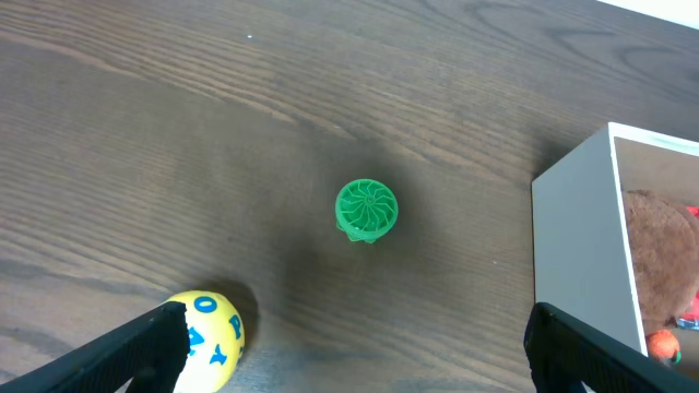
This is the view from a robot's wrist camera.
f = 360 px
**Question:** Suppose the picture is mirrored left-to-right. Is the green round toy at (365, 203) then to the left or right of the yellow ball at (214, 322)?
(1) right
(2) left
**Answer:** 2

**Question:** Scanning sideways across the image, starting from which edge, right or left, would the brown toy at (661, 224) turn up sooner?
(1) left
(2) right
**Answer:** 2

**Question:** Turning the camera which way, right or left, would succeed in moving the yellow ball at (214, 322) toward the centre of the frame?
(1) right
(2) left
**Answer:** 2

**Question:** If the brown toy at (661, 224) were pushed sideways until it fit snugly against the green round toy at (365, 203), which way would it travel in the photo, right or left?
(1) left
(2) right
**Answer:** 1

